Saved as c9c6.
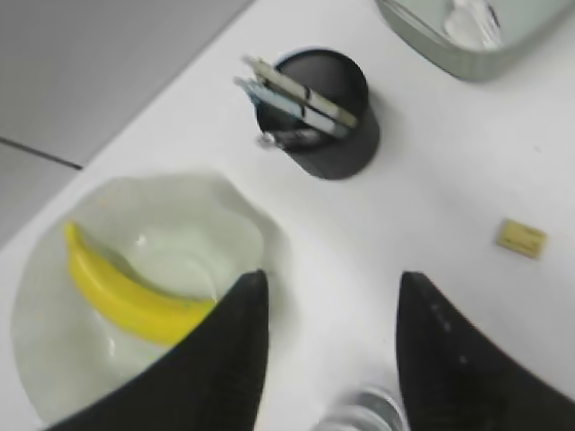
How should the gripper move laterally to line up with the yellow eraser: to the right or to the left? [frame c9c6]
Right
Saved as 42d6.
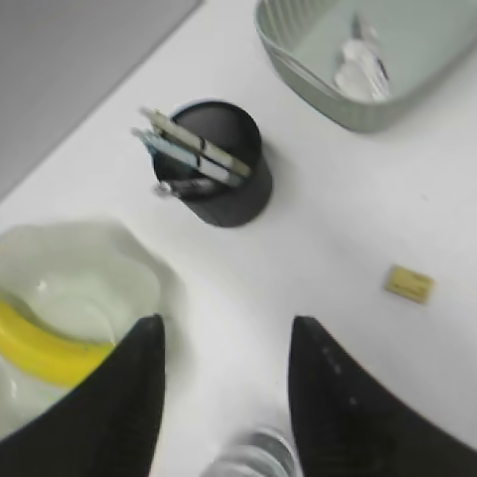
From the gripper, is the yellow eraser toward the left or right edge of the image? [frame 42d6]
Right
